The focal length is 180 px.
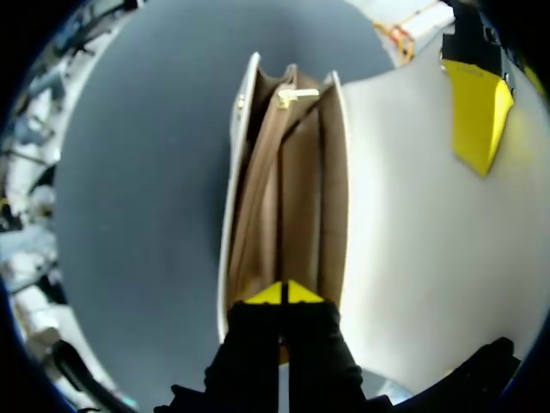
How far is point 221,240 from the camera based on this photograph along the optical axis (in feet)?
0.595

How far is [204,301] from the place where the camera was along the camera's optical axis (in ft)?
0.571

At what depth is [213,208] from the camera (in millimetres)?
178

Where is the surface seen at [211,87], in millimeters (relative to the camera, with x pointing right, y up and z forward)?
(-87, 154, 172)

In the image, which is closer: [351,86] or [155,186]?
[155,186]

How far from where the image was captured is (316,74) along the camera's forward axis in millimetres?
221

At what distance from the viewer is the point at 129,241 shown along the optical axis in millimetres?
145

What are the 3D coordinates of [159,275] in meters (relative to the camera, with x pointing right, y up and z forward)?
(-0.134, -0.067, 0.157)

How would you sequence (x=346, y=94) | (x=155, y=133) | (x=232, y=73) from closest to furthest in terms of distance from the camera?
(x=155, y=133) → (x=232, y=73) → (x=346, y=94)

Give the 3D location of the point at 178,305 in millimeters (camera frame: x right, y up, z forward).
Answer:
(-118, -103, 163)

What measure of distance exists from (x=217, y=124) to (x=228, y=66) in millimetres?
96

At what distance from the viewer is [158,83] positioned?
147 mm

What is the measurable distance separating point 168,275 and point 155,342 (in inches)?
4.21

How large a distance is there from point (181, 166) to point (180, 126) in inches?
1.88

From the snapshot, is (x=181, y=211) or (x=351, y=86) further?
(x=351, y=86)

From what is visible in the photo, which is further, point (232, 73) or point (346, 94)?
point (346, 94)

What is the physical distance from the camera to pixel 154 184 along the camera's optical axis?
156mm

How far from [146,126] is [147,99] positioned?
1.63 inches

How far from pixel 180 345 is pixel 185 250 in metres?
0.132

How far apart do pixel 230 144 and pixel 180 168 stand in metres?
0.060

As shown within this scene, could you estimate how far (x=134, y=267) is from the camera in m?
0.146

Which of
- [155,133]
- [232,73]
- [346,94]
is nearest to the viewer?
[155,133]

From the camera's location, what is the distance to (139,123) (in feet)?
0.473
